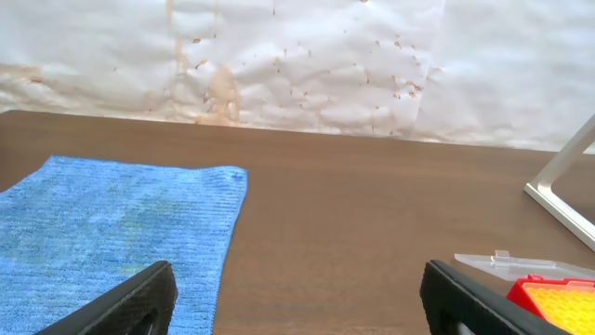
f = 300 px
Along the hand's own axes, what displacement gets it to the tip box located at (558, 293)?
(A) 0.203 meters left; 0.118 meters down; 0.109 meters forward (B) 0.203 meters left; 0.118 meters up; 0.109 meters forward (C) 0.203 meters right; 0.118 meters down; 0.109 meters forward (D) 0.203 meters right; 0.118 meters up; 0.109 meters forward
(C)
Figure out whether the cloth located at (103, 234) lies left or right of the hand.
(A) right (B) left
(B)
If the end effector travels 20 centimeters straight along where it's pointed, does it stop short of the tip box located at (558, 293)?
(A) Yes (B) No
(B)
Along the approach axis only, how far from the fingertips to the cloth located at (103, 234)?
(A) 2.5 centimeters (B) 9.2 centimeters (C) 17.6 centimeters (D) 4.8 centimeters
(C)
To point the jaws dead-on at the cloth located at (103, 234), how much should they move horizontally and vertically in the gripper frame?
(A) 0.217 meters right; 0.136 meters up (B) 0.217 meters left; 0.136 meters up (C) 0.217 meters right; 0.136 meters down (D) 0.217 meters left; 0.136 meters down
(D)
